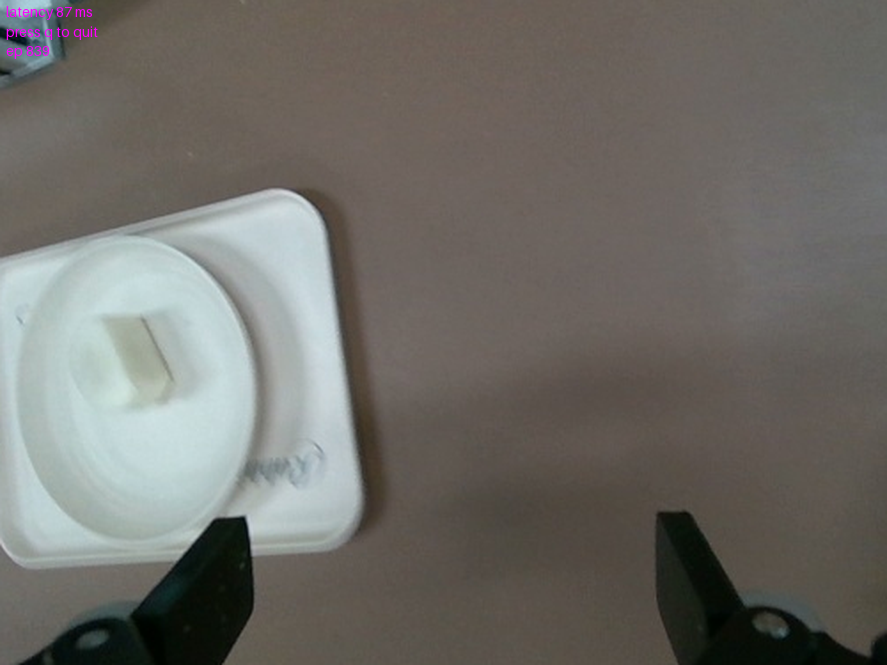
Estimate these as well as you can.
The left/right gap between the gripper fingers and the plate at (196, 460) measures 186mm to the left.
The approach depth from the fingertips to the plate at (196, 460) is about 277mm.
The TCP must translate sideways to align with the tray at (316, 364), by 98mm to the left.
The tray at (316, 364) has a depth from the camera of 420mm.
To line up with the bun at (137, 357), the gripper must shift left.
